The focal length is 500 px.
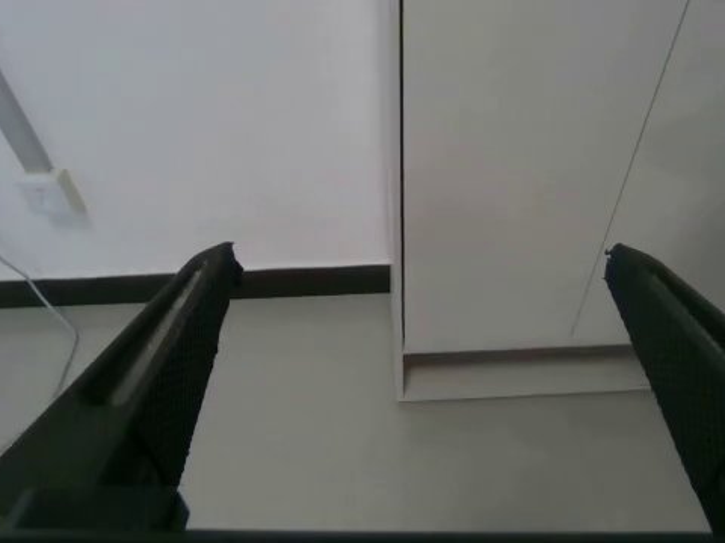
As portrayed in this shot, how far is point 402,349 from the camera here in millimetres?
638

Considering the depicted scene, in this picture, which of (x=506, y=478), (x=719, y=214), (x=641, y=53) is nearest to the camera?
(x=641, y=53)

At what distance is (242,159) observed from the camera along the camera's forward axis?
72.8 centimetres

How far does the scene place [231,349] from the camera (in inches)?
32.20

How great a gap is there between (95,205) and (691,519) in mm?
936

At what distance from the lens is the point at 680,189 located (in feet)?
1.578

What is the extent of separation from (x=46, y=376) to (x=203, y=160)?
1.411ft

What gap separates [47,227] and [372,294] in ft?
1.749

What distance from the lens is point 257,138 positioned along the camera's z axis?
0.707 metres

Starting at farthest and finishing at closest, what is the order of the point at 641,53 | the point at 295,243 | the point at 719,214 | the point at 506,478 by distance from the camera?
the point at 295,243 > the point at 506,478 > the point at 719,214 > the point at 641,53

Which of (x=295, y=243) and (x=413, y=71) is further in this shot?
(x=295, y=243)

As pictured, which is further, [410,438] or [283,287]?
[283,287]

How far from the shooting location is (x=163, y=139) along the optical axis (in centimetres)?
70.7

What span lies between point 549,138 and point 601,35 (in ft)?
0.297

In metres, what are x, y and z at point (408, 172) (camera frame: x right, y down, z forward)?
(0.043, -0.092, 0.463)

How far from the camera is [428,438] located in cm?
69.2

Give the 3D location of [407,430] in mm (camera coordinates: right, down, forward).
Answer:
(63, 229, 703)

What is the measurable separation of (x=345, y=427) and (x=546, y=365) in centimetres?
32.0

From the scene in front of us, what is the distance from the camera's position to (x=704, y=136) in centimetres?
44.4

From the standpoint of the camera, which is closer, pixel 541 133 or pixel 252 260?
pixel 541 133

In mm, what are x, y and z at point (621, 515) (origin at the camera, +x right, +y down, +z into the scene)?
(328, 310, 604)

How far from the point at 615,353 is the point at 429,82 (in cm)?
56.8

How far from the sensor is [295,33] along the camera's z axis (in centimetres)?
61.7
